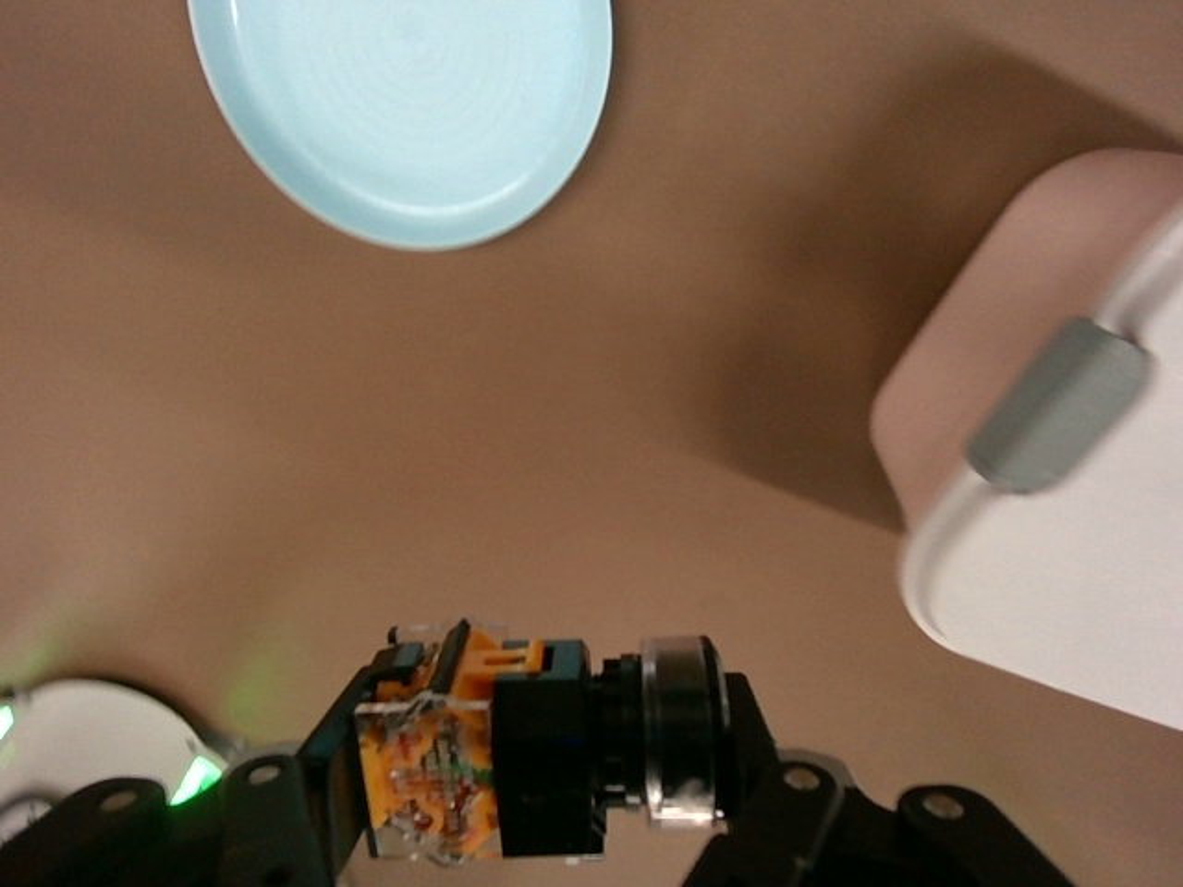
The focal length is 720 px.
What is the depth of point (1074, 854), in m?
0.676
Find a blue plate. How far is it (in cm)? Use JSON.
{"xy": [402, 111], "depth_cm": 34.0}
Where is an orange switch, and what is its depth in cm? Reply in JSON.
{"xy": [555, 730], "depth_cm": 12.1}
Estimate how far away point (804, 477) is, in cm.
45.6
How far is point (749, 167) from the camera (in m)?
0.359
